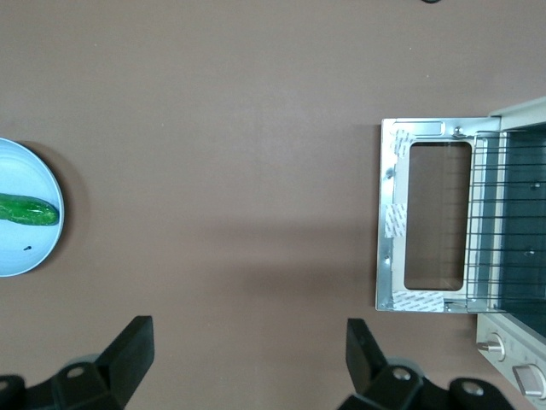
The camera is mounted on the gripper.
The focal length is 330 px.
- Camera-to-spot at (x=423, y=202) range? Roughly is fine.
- 20 in
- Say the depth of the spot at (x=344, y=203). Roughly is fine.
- 21 in
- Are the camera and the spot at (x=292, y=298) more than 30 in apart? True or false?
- false
